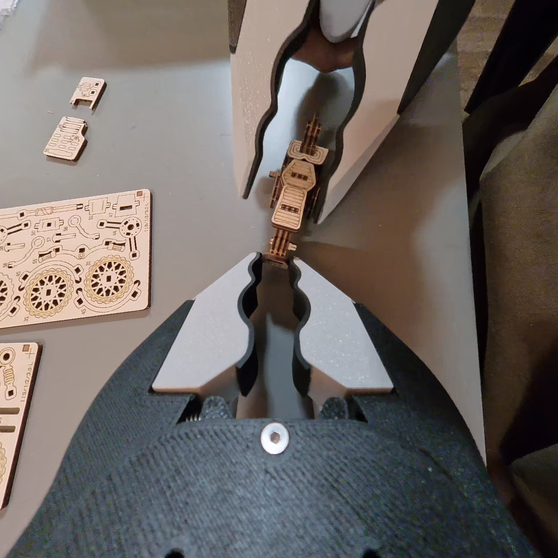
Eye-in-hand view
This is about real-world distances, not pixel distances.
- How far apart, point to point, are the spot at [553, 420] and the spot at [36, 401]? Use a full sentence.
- The Euclidean distance from the spot at [553, 420] to the spot at [36, 401] measures 11 in.
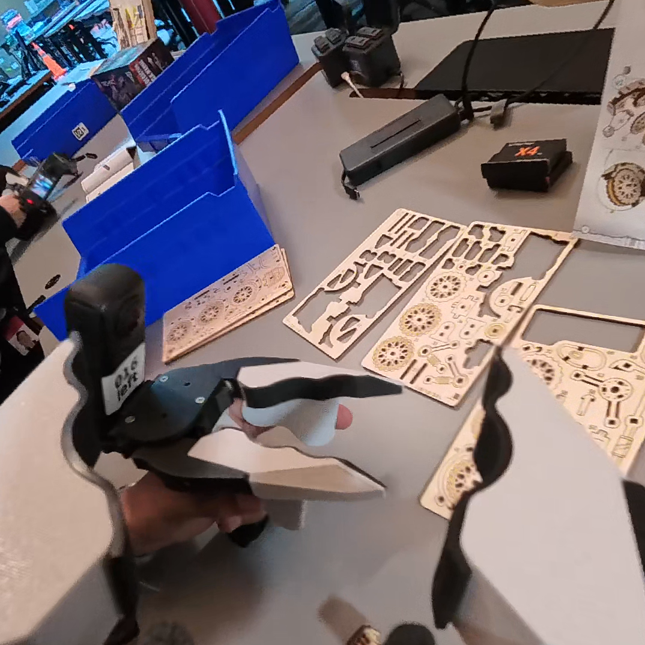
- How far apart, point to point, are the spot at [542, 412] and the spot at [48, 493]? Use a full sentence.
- The Euclidean distance from the spot at [542, 412] to the spot at [48, 493] measures 4 in.
